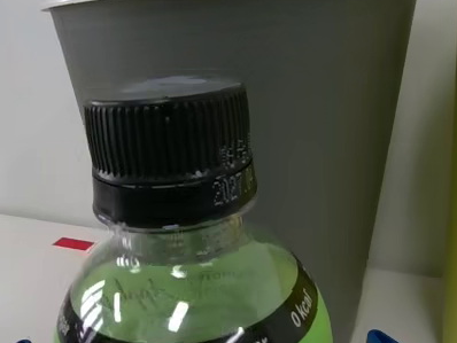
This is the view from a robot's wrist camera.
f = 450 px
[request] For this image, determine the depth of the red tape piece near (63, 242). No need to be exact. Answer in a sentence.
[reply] From the lens, the red tape piece near (63, 242) is about 20 inches away.
